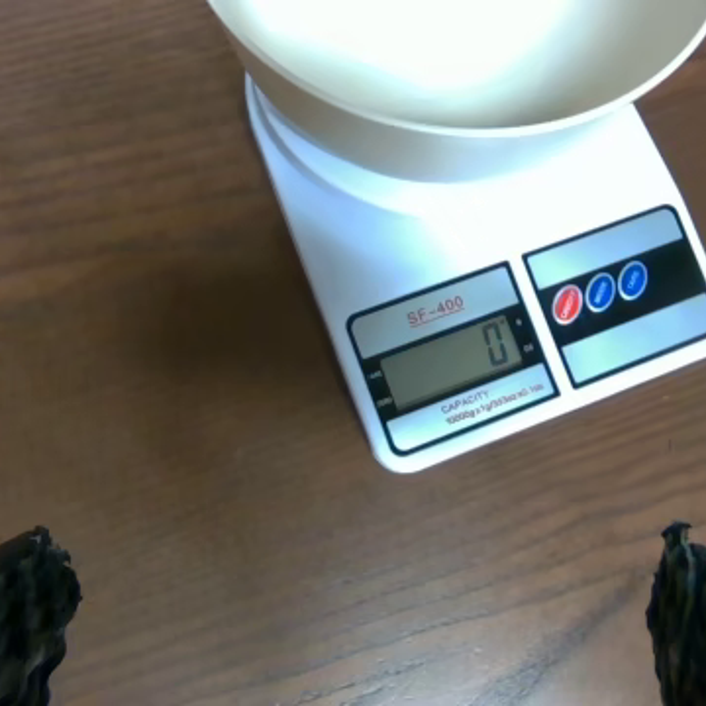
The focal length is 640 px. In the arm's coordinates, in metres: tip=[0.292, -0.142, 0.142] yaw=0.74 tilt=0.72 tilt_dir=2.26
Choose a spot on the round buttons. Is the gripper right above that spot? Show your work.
Round buttons: pixel (601, 291)
Where the gripper would land: (343, 547)
Gap right in the picture ~ 0.098 m
Gap up in the picture ~ 0.096 m
Picture right, in the arm's axes = (cos(yaw), sin(yaw)) = (cos(0.74), sin(0.74)) = (0.738, 0.674)
Picture up, in the arm's axes = (-sin(yaw), cos(yaw)) = (-0.674, 0.738)
Move = gap right * picture right + gap up * picture up = 0.098 * (0.738, 0.674) + 0.096 * (-0.674, 0.738) = (0.008, 0.137) m
Target = tip + move = (0.292, -0.142) + (0.008, 0.137) = (0.300, -0.005) m
Length of the move = sqrt(0.008**2 + 0.137**2) = 0.137 m
Lined up (within 0.02 m)? 0.137 >= 0.02, so no
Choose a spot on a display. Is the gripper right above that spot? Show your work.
Display: pixel (452, 363)
Where the gripper would land: (343, 547)
Gap right in the picture ~ 0.039 m
Gap up in the picture ~ 0.066 m
Picture right, in the arm's axes = (cos(yaw), sin(yaw)) = (cos(0.74), sin(0.74)) = (0.738, 0.674)
Picture up, in the arm's axes = (-sin(yaw), cos(yaw)) = (-0.674, 0.738)
Move = gap right * picture right + gap up * picture up = 0.039 * (0.738, 0.674) + 0.066 * (-0.674, 0.738) = (-0.016, 0.075) m
Target = tip + move = (0.292, -0.142) + (-0.016, 0.075) = (0.276, -0.067) m
Length of the move = sqrt((-0.016)**2 + 0.075**2) = 0.077 m
Lined up (within 0.02 m)? 0.077 >= 0.02, so no
